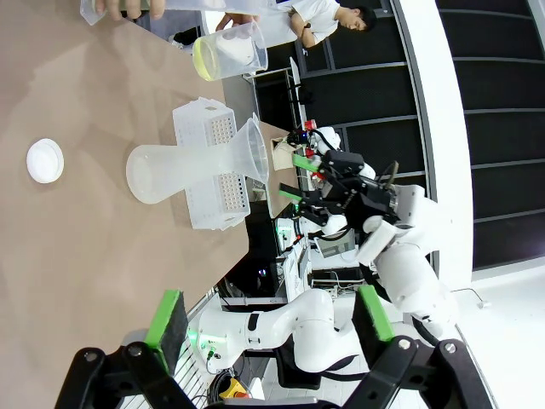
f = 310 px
Question: Estimate the camera's range to pixel (461, 175). Tell me briefly.
Answer: Its depth is about 3913 millimeters.

Question: From this vantage point, how far off is pixel (496, 226)? Tell me briefly.
Answer: It's roughly 3984 millimeters from the lens.

Question: Given pixel (286, 209) and pixel (174, 178), return the one farther from the camera. Tell me briefly.
Answer: Pixel (286, 209) is farther.

